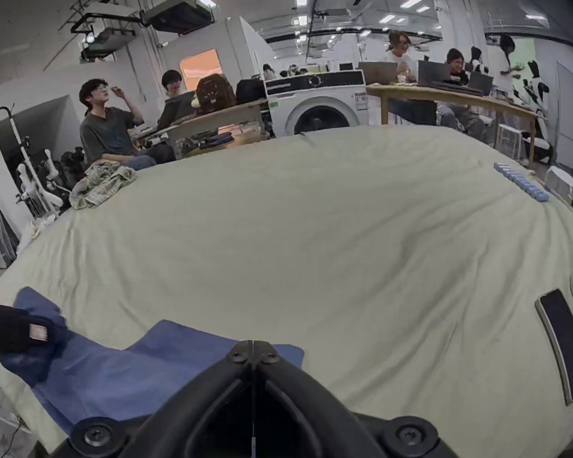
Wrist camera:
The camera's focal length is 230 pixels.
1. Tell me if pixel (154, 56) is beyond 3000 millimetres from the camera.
yes
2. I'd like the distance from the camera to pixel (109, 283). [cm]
29.7 centimetres
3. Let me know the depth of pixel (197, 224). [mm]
411 millimetres
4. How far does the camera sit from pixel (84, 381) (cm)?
14.2 centimetres
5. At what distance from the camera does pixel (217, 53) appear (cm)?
459.7 centimetres
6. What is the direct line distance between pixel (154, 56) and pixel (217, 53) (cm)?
170.6 centimetres
